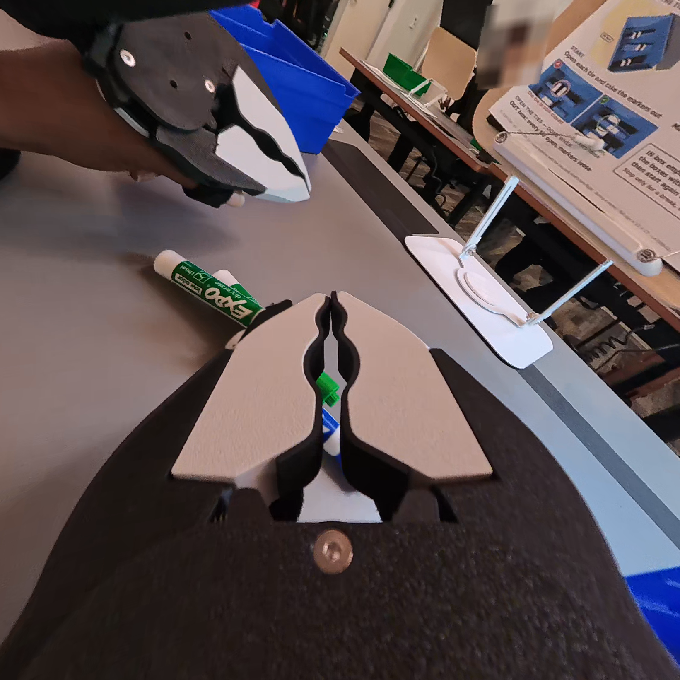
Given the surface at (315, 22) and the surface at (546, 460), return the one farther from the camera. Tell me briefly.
The surface at (315, 22) is deeper.
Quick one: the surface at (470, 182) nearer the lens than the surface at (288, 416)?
No
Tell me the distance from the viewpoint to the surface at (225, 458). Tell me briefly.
I'd estimate 68 mm.
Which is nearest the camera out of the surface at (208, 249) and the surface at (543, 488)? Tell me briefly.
The surface at (543, 488), it seems.
